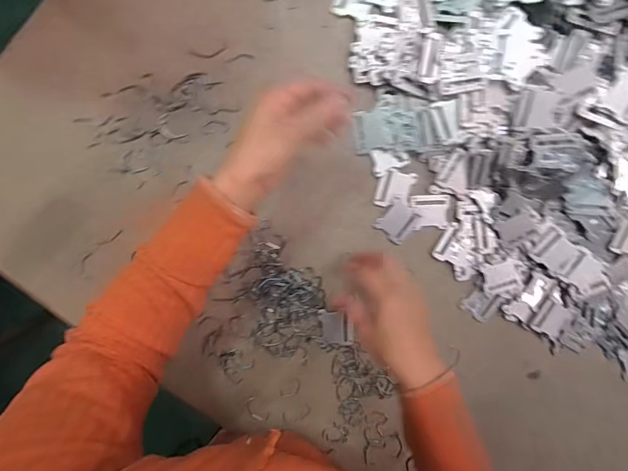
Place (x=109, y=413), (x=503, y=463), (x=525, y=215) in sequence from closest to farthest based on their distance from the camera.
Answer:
(x=109, y=413), (x=525, y=215), (x=503, y=463)

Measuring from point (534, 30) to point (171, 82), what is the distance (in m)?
0.40

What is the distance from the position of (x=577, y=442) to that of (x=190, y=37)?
0.76 meters

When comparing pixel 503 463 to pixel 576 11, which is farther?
pixel 503 463

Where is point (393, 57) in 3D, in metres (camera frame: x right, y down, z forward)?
(0.089, -0.199, 0.446)

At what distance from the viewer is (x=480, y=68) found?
0.43 meters

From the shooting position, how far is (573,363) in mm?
564

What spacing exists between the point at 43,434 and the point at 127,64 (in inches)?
14.70

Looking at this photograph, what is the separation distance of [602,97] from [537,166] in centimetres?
9.7

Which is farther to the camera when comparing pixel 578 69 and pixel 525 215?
pixel 525 215

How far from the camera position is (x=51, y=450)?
0.22 m

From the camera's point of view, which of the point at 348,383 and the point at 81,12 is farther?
the point at 348,383

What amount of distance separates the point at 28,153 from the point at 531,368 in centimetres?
69.4

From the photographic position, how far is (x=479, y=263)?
517mm

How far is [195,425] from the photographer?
0.52 meters

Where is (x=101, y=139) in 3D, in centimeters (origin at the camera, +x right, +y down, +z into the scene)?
(-24.1, -10.9, 45.4)

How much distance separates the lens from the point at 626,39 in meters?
0.44

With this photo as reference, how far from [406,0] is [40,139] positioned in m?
0.44

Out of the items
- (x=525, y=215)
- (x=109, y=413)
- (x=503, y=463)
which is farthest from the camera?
(x=503, y=463)

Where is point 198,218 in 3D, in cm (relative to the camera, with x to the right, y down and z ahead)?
(-9.5, -1.4, 32.7)

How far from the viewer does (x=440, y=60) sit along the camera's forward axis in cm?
43.1

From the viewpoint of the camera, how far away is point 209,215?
0.33 m

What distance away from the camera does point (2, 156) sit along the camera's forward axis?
0.44 meters
